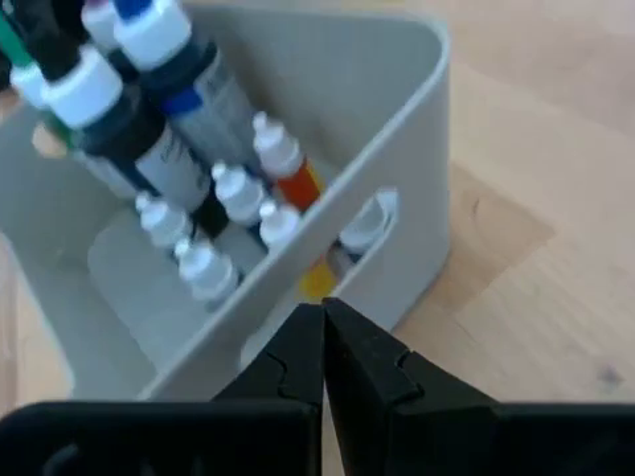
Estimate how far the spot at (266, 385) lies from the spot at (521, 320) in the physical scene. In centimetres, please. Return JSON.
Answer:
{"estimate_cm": 10.9}
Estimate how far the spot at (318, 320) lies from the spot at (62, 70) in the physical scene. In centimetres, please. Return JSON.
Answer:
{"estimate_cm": 12.8}
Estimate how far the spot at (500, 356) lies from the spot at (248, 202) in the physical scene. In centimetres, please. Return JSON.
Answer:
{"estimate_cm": 10.1}
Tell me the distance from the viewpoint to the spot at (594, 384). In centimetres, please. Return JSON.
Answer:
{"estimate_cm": 12.7}
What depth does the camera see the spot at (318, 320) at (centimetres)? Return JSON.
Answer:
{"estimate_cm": 9.0}
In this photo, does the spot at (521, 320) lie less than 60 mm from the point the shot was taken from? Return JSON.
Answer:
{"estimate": false}
